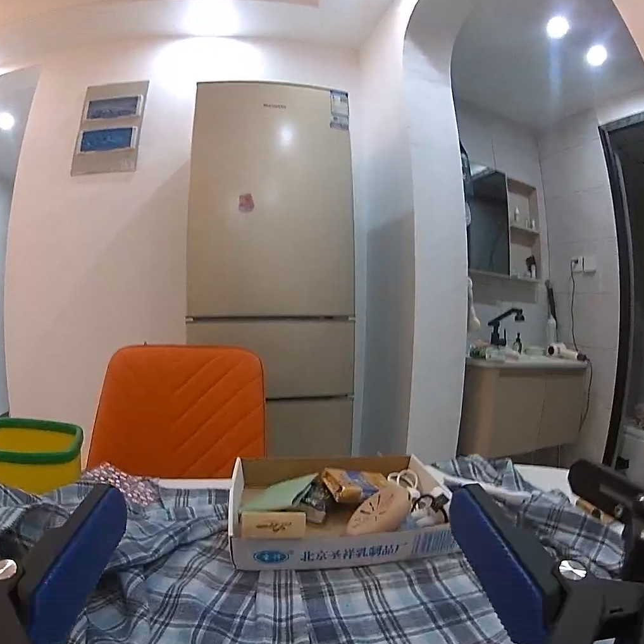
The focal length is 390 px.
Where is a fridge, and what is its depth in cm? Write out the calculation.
Pixel: (270, 262)
Endpoints: (186, 267), (354, 268)
Span in the image = √((354 − 186)² + (268 − 267)²) = 168 px
True span ≈ 52.0 cm
Depth = focal length × true span ÷ span in the image = 390 × 52.0 ÷ 168 = 120.7 cm
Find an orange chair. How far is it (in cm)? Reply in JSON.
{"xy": [179, 408], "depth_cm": 73.3}
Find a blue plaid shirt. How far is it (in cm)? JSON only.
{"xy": [263, 629], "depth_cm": 25.0}
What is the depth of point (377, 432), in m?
1.669
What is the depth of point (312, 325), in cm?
118.9
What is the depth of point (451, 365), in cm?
138.8
